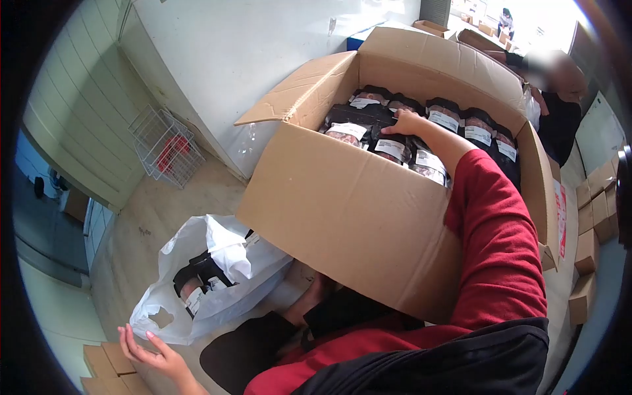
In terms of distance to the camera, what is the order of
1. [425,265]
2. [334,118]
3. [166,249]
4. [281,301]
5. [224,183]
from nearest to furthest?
[425,265]
[166,249]
[334,118]
[281,301]
[224,183]

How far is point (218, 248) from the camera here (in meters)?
0.28

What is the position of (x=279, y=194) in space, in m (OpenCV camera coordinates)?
(-0.075, -0.007, 0.342)

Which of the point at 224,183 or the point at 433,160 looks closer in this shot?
the point at 433,160

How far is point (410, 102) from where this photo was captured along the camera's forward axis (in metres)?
0.57

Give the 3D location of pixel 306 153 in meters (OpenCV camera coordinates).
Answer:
(-0.028, -0.077, 0.341)

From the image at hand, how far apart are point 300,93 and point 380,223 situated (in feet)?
1.13

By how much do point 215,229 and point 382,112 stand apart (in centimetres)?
51.7

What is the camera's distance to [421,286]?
26.0cm

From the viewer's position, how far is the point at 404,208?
0.29m

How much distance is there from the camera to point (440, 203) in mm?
278

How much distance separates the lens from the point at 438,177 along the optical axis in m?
0.39

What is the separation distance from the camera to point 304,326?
518mm

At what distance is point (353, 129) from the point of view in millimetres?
467

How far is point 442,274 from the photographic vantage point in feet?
0.83

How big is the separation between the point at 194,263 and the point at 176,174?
1.893ft

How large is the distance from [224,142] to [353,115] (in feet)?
1.30

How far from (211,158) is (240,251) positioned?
2.484 ft

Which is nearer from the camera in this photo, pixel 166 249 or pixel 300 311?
pixel 166 249

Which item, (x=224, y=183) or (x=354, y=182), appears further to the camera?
(x=224, y=183)

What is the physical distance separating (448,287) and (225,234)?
362 millimetres

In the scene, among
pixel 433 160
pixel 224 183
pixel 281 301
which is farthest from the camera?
pixel 224 183

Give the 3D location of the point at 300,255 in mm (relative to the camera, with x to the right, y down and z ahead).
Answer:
(-36, 92, 315)
